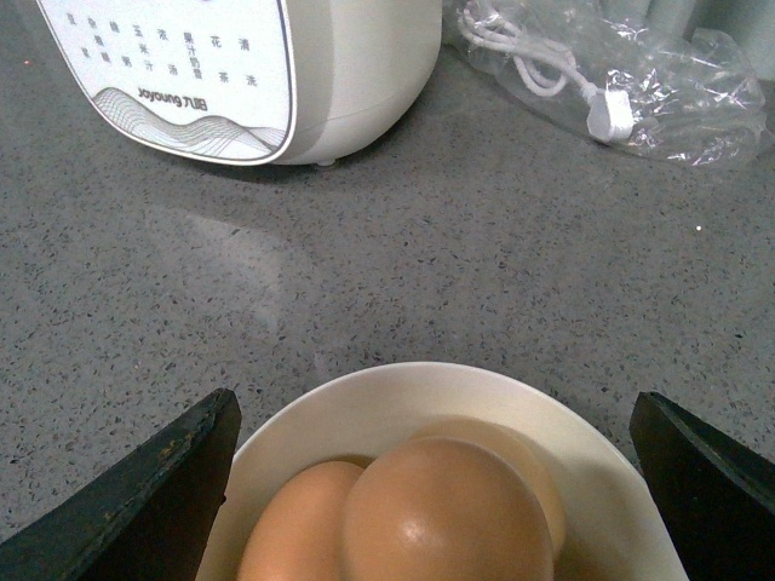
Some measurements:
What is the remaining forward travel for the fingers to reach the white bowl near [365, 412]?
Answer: Approximately 1.2 inches.
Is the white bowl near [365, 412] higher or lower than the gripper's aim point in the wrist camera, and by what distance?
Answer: Down: 1.3 inches.
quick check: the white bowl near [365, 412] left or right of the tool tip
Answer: Left.
